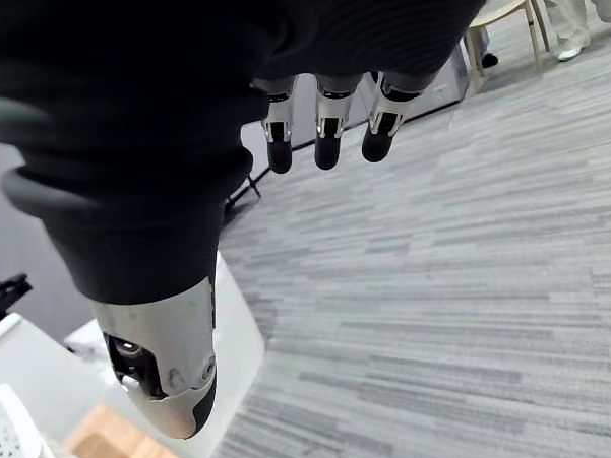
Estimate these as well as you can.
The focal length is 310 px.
the spot at pixel (591, 181) camera range = 116.4 cm
the spot at pixel (215, 412) observed depth = 90.2 cm
farther item, the spot at pixel (566, 398) vs the spot at pixel (345, 256) = The spot at pixel (345, 256)
the spot at pixel (574, 105) compared to the spot at pixel (601, 422), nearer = The spot at pixel (601, 422)
depth at the spot at pixel (380, 334) = 104.3 cm
